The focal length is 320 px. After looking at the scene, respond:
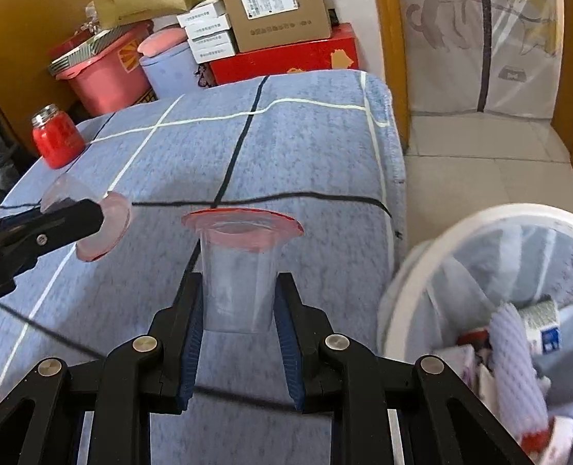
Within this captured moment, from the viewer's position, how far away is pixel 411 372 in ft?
0.249

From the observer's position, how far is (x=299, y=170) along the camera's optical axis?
0.931 ft

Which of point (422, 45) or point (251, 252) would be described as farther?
point (422, 45)

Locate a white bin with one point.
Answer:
[512, 352]

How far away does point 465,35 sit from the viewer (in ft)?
2.934

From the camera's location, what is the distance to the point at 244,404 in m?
0.161

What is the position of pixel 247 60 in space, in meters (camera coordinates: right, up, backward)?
(-0.090, 0.445, -0.735)

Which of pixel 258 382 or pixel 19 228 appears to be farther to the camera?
pixel 258 382

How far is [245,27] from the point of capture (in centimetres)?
66.6

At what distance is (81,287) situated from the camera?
24.5 cm

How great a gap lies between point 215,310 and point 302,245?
0.123 metres

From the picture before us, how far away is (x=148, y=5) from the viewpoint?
1.964 feet

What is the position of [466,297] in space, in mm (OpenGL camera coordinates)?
(166, -62, -253)

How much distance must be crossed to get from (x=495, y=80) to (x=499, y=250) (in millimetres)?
1209

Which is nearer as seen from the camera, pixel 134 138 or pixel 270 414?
pixel 270 414

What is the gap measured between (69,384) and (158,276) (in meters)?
0.190

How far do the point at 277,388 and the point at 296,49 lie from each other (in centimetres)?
75.8

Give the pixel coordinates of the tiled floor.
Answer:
(482, 172)

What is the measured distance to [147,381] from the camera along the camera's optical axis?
6.7 cm
